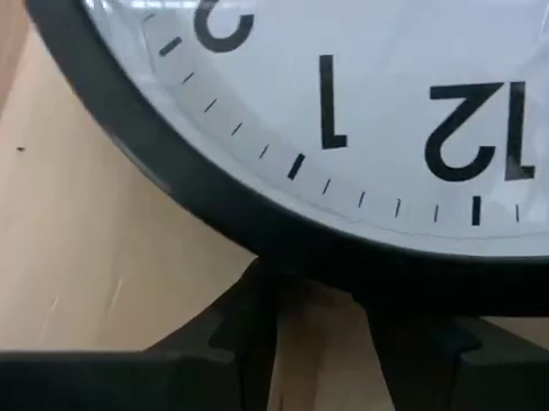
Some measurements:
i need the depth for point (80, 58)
7.5 centimetres
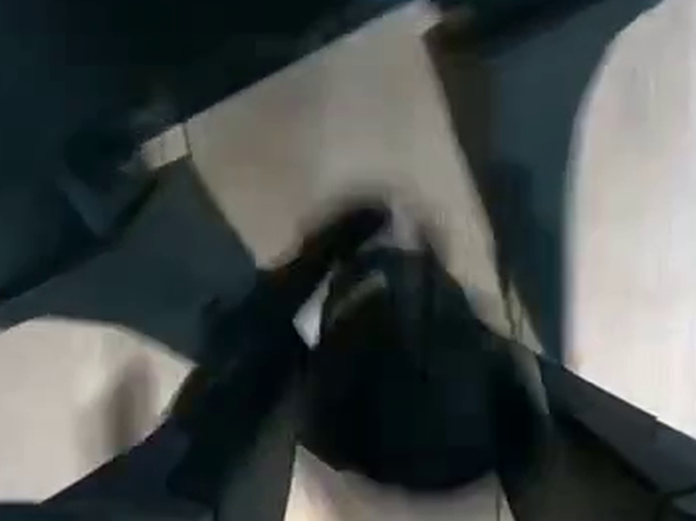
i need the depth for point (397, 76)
17.8 centimetres
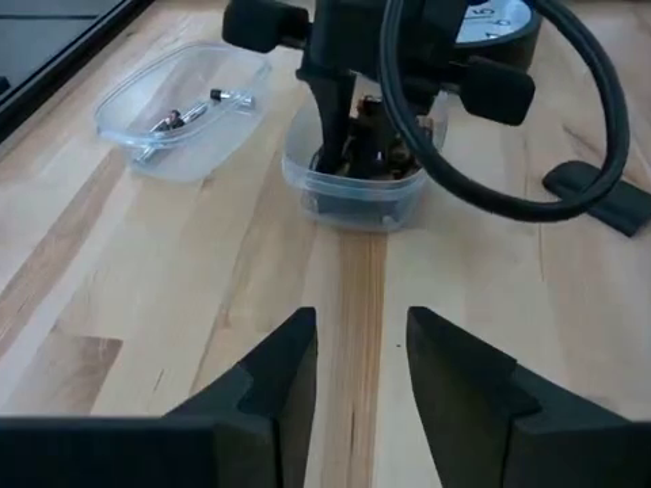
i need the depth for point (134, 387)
21.4 centimetres
